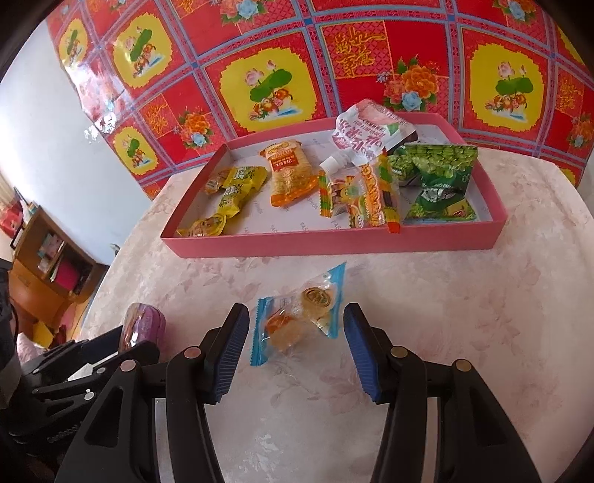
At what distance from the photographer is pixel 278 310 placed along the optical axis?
0.419ft

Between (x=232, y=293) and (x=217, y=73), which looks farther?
(x=217, y=73)

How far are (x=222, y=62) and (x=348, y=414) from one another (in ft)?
1.12

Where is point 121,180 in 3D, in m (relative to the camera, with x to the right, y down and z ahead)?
(-0.435, -0.171, 0.422)

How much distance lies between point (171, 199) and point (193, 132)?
0.349ft

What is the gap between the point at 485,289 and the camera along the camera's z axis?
0.358ft

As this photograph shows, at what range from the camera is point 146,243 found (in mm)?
246

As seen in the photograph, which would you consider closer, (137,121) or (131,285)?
(131,285)

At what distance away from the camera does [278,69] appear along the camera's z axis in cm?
19.3

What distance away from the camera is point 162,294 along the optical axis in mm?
186

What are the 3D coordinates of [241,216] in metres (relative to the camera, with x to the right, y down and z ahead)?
(-0.054, -0.031, 0.213)

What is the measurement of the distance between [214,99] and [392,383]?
12.81 inches

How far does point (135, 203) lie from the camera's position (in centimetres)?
49.6

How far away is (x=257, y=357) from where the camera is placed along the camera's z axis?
0.12 metres

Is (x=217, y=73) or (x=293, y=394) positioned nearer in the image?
(x=293, y=394)

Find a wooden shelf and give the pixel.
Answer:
[48,267]

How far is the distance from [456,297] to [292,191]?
157mm

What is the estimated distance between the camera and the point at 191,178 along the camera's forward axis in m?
0.31

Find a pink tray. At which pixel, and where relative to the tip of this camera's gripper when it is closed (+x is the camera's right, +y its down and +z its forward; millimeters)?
[334,245], offset (23, -39, 20)
